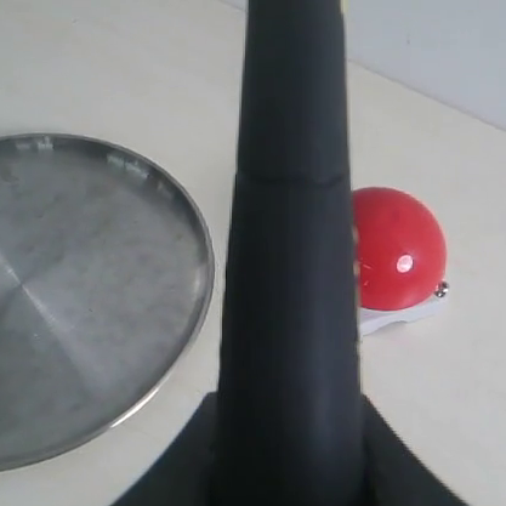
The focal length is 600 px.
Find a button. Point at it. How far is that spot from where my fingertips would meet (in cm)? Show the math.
Where the fingertips would meet: at (280, 426), depth ≈ 12.0 cm
Button: at (397, 249), depth ≈ 36.7 cm
Ahead = object depth − fingertip depth = 36.7 − 12.0 = 24.7 cm
Right of the fingertips ≈ 7.1 cm
Down from the fingertips ≈ -4.3 cm
Total distance = √(ahead² + right² + down²) = √(24.7² + 7.1² + (-4.3)²) = 26.1 cm
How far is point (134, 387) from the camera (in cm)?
37.3
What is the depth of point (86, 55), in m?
0.552
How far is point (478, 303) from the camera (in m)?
0.429
